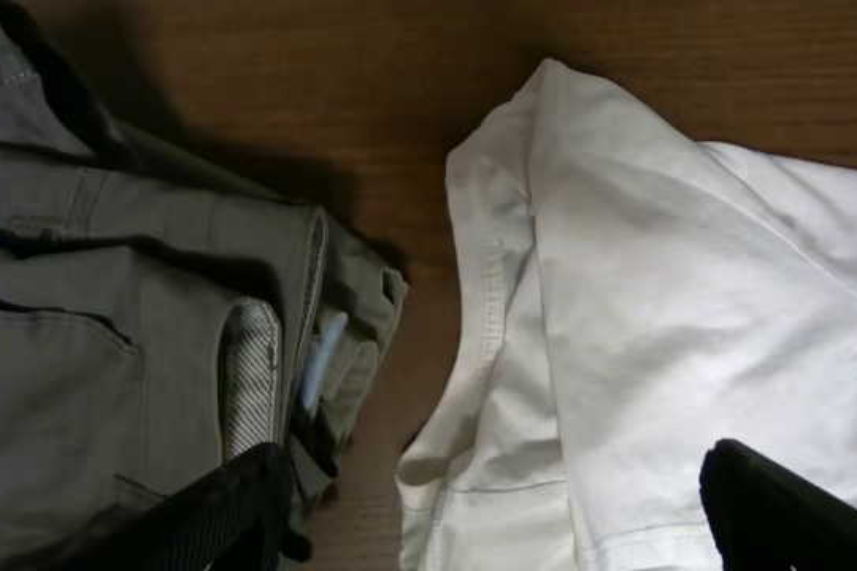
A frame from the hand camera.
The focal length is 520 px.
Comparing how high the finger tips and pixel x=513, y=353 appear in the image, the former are lower.
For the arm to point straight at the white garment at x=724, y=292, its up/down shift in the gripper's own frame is 4.2 cm down.
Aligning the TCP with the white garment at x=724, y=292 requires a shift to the right.
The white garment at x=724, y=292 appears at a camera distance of 25.3 cm.
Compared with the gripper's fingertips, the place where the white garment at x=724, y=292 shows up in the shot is higher.
